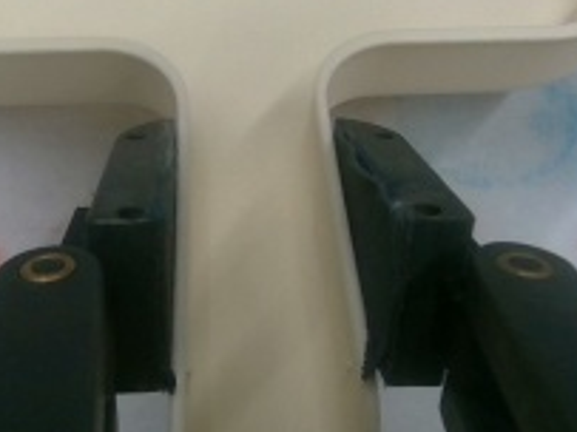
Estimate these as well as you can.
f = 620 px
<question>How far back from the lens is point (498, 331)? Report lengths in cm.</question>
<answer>6.4 cm.</answer>
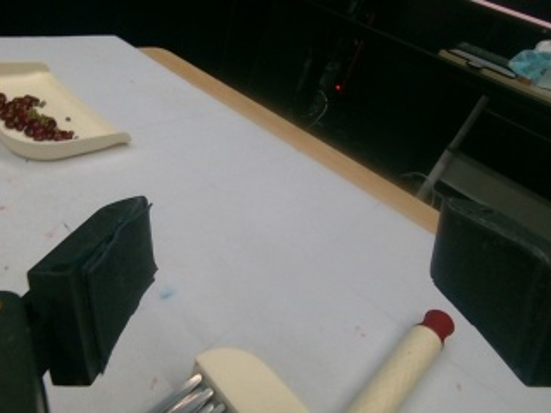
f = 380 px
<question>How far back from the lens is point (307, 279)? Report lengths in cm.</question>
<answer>29.7 cm.</answer>
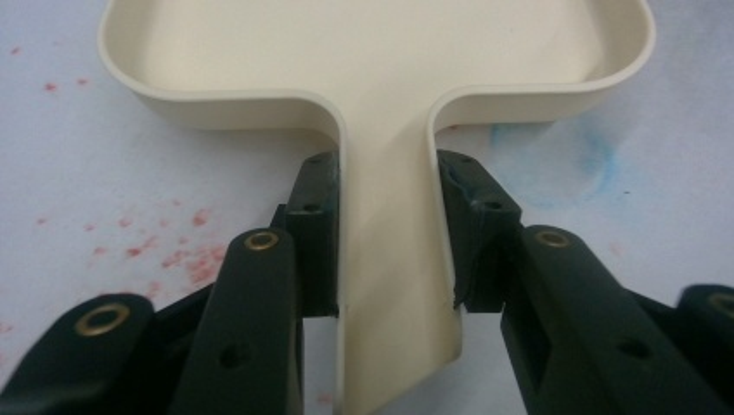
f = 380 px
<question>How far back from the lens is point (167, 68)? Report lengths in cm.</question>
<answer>12.7 cm.</answer>
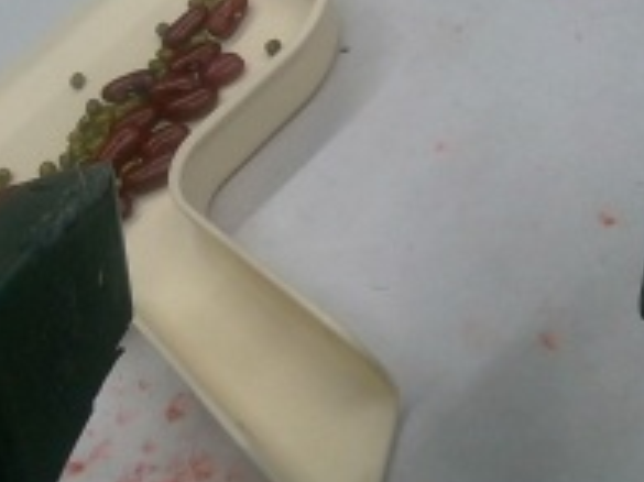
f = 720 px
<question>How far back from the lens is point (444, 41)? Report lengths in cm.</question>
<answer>18.4 cm.</answer>
